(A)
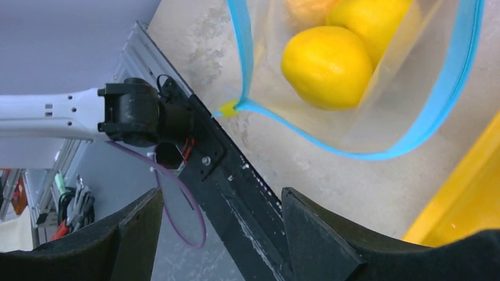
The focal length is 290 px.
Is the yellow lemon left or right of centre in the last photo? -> right
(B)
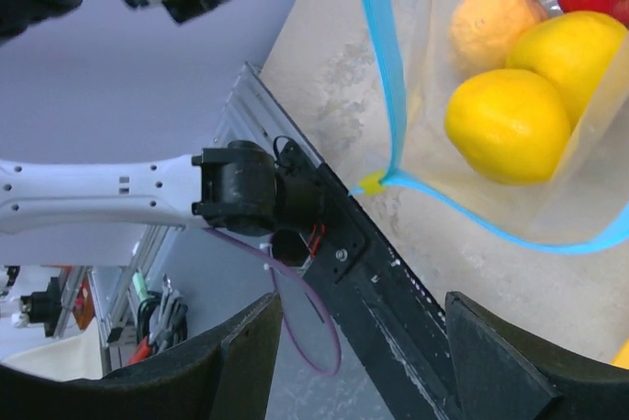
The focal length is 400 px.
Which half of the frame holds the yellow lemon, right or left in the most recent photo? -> right
